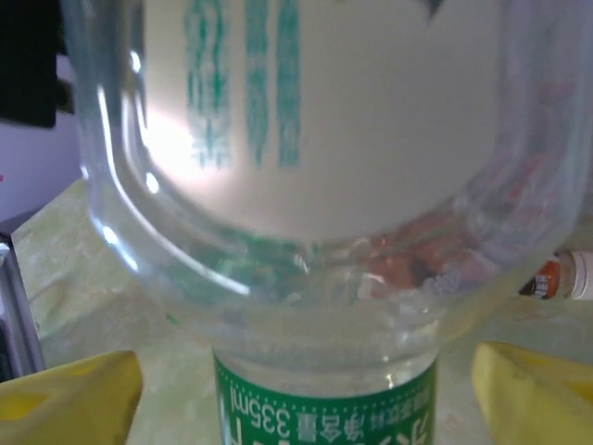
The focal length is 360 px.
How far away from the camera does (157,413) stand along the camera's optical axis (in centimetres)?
30.7

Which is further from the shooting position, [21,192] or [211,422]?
[21,192]

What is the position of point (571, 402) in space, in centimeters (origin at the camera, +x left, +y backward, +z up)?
(-4.7, -6.2, -3.1)

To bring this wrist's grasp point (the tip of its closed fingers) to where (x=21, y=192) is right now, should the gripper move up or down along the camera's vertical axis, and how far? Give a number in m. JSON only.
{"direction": "up", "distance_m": 0.088}

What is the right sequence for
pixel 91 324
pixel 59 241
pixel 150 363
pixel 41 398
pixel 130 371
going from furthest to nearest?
pixel 59 241
pixel 91 324
pixel 150 363
pixel 130 371
pixel 41 398

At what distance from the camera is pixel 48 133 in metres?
0.579

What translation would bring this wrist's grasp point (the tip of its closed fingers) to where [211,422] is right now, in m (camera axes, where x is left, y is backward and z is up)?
(0.072, -0.195, -0.124)

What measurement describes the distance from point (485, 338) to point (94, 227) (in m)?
0.475

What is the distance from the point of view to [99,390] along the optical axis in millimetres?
78

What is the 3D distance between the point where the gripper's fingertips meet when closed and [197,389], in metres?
0.255

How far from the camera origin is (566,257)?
23.5cm

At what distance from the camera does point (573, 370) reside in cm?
7.2

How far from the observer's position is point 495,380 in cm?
8.3

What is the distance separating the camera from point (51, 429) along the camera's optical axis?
0.064 meters

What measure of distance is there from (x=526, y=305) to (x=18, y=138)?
69.9cm

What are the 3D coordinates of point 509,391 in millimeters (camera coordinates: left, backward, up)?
(-46, -78, -37)

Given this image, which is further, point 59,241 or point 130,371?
point 59,241

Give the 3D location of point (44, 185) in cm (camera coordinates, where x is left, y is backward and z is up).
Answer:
(43.6, -61.3, 6.4)

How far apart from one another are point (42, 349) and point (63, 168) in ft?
1.133

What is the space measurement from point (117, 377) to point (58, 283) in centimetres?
44.6

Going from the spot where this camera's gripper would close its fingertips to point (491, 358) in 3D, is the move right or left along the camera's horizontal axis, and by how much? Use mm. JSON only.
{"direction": "right", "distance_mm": 43}

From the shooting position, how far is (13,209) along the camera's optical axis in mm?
599

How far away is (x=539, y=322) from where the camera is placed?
25.0 centimetres

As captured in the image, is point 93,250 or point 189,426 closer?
point 189,426

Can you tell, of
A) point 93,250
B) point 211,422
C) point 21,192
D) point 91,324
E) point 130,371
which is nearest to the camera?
point 130,371

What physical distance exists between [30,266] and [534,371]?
1.929 feet

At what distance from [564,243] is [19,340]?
55.1 centimetres
